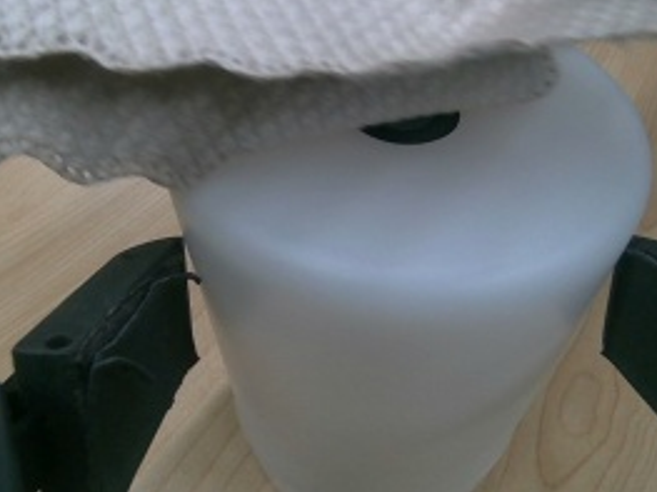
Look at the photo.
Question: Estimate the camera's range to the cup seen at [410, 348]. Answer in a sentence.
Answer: Along the camera's viewing axis, the cup seen at [410, 348] is 7.0cm out.

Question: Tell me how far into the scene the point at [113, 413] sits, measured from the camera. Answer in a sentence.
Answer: The picture puts the point at [113, 413] at a depth of 7.1cm.

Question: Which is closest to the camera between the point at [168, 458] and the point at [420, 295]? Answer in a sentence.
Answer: The point at [168, 458] and the point at [420, 295] differ in depth, and the closer of them is the point at [420, 295].

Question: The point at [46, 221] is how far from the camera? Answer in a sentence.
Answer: Seen from the camera, the point at [46, 221] lies at a depth of 23.4cm.

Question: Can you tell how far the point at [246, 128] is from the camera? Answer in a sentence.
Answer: The point at [246, 128] sits 7.0cm from the camera.

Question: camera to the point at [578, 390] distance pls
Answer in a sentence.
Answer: The distance between the camera and the point at [578, 390] comes out to 18.5cm.

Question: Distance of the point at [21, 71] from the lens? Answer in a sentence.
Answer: Looking through the camera, the point at [21, 71] is about 6.8cm away.

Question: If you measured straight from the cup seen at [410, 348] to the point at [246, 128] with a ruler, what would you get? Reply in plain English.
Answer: Straight-line distance, the cup seen at [410, 348] to the point at [246, 128]: 3.5cm.

